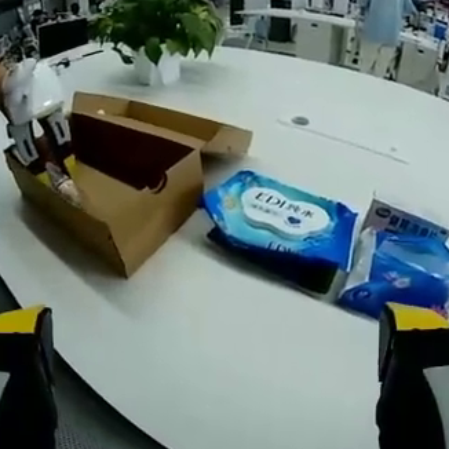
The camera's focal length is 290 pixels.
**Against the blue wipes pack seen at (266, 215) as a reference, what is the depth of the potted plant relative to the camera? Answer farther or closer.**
Farther.

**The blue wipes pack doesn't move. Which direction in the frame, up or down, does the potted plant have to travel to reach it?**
Down.

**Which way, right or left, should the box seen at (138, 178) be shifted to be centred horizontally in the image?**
Right.

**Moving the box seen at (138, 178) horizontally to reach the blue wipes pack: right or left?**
Right.

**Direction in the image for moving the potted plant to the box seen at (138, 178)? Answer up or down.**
Down.

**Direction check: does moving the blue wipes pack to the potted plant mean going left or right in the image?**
Left.

